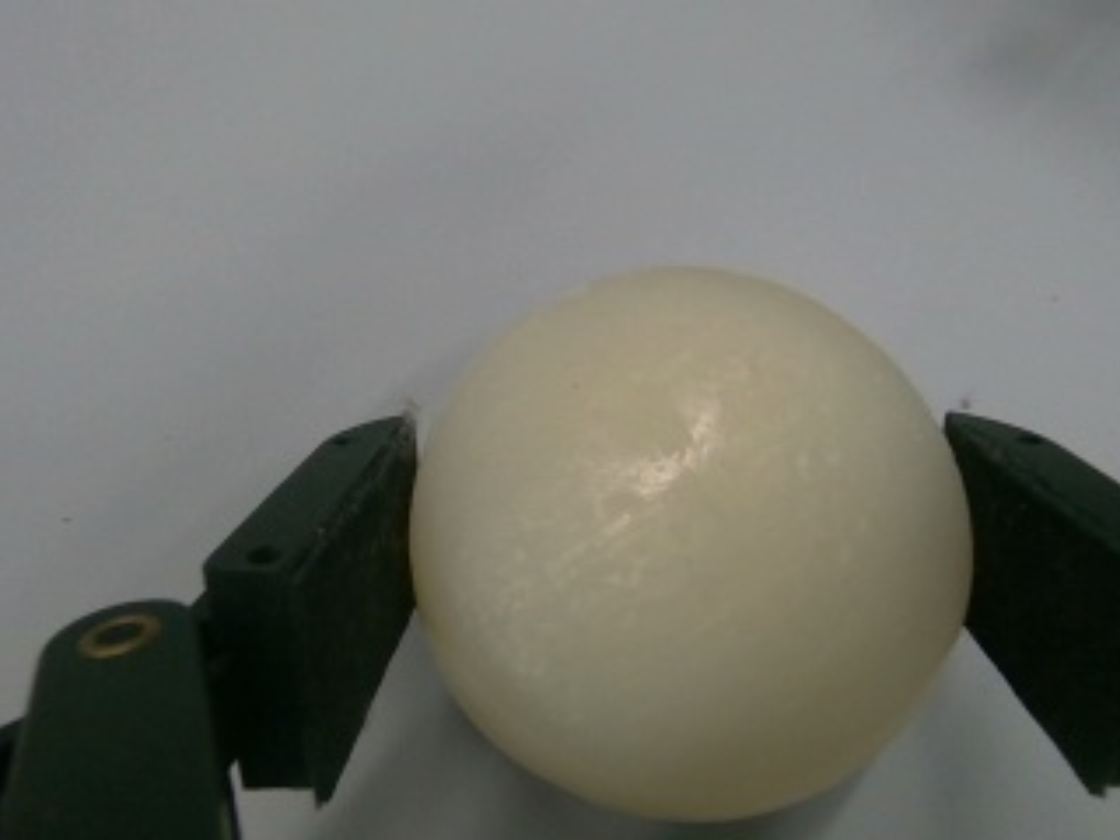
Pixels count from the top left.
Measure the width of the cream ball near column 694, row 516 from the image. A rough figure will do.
58 mm.
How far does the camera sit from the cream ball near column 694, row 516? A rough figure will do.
73 mm.
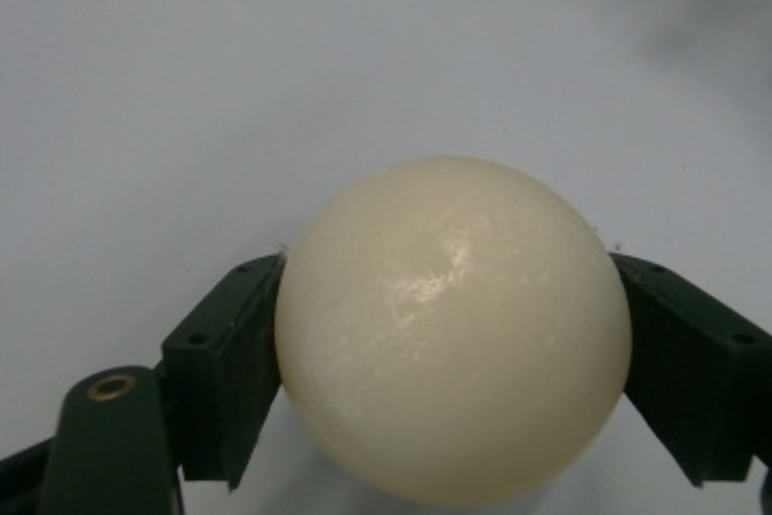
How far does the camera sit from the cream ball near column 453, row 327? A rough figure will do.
72 mm.
